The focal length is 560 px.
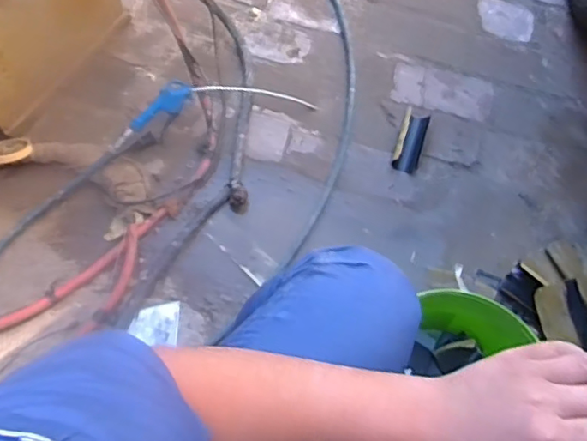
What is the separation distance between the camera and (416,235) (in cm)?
112.5

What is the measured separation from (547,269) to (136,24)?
994mm

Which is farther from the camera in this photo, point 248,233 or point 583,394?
point 248,233

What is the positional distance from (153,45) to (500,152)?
30.64 inches

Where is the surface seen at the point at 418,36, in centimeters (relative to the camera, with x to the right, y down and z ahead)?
(27.9, -41.0, 125.3)

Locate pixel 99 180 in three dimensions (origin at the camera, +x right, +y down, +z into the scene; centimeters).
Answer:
(-38.0, -7.8, 110.2)

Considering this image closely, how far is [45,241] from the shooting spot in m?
1.094

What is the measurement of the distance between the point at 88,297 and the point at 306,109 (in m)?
0.589

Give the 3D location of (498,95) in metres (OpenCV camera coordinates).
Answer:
(0.440, -0.268, 1.207)

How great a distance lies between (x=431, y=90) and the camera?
1.214 metres

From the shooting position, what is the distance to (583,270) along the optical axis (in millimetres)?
1112

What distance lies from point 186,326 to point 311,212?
1.081 ft

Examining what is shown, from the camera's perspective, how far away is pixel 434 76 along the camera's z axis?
4.010 ft

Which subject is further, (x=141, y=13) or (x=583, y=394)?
(x=141, y=13)

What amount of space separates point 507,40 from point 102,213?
3.088 ft

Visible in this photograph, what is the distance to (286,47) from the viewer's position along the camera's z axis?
125.5cm

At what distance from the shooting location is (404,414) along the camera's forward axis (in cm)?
40.9

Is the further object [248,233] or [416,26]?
[416,26]

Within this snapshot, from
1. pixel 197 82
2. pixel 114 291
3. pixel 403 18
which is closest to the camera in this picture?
pixel 114 291

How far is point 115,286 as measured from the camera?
40.94 inches

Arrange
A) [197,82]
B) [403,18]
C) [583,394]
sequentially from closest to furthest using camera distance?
[583,394] < [197,82] < [403,18]

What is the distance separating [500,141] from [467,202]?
15.9 centimetres

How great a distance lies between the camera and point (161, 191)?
1130 mm
